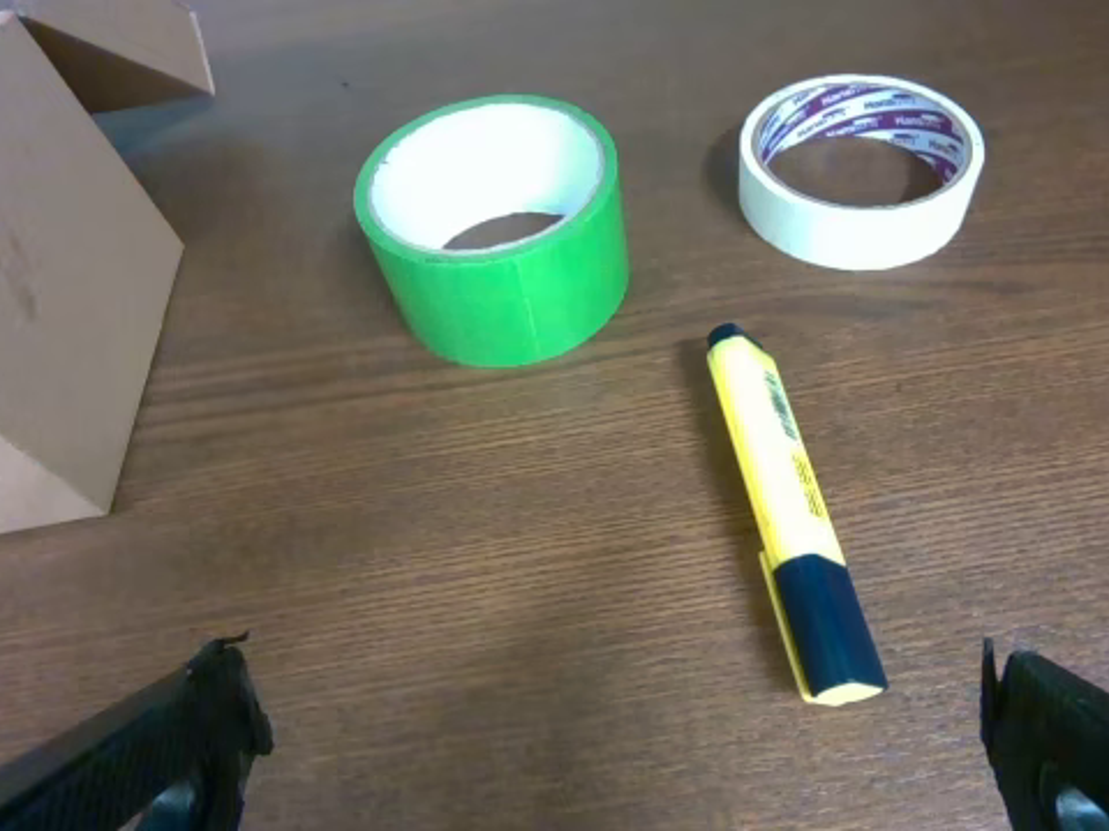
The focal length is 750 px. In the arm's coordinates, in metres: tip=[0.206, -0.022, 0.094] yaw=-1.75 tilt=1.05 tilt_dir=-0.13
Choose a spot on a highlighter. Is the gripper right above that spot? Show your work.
Highlighter: pixel (821, 612)
Where the gripper would land: (662, 813)
Gap right in the picture ≈ 0.041 m
Gap up in the picture ≈ 0.040 m
Picture right, in the arm's axes = (cos(yaw), sin(yaw)) = (cos(-1.75), sin(-1.75)) = (-0.178, -0.984)
Picture up, in the arm's axes = (-sin(yaw), cos(yaw)) = (0.984, -0.178)
Move = gap right × picture right + gap up × picture up = 0.041 × (-0.178, -0.984) + 0.040 × (0.984, -0.178) = (0.032, -0.047) m
New position = tip + move = (0.206, -0.022) + (0.032, -0.047) = (0.238, -0.069) m
Distance to move = √(0.032² + (-0.047)²) = 0.057 m
Lined up (within 0.02 m)? 0.057 ≥ 0.02, so no
